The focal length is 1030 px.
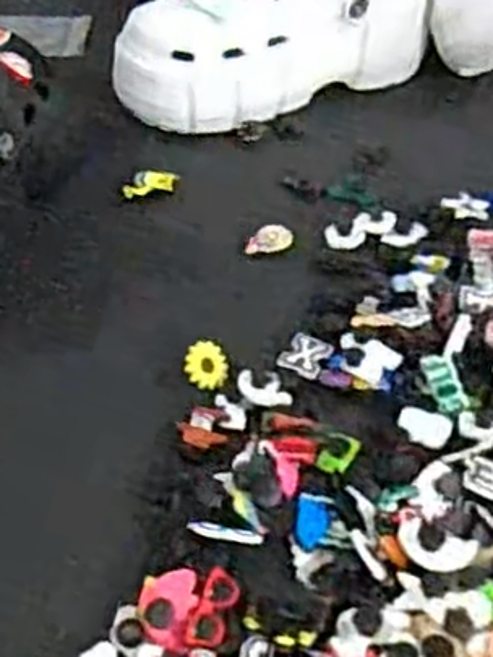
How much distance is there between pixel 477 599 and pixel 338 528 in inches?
2.48

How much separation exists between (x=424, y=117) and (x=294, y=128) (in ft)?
0.322

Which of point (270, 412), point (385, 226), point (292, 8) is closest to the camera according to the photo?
point (270, 412)

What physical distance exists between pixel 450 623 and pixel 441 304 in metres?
0.186

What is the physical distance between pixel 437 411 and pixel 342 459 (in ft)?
0.194

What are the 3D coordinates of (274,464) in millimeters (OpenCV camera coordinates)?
(12, 59, 458)

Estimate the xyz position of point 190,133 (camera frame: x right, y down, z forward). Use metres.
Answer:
(-0.038, -0.131, 0.683)

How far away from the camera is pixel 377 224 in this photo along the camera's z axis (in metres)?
0.614

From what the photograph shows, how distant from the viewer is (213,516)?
43.9 centimetres

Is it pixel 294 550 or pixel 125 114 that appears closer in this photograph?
pixel 294 550

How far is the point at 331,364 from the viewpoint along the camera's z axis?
20.39 inches

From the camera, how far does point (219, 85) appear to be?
67.9 centimetres

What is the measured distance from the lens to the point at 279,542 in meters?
0.439

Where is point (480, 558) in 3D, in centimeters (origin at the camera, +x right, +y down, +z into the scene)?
(9.4, 9.2, 42.8)

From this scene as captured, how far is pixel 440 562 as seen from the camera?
0.424 meters

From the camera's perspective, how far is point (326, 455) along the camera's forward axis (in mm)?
480

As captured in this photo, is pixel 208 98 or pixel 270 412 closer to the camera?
pixel 270 412

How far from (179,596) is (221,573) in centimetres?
1.9

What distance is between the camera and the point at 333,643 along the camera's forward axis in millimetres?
402

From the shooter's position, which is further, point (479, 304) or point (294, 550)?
point (479, 304)

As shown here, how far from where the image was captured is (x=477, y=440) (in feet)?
1.589

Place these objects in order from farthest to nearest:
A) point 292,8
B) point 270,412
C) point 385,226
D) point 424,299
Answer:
1. point 292,8
2. point 385,226
3. point 424,299
4. point 270,412

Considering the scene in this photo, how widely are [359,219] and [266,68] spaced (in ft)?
0.471
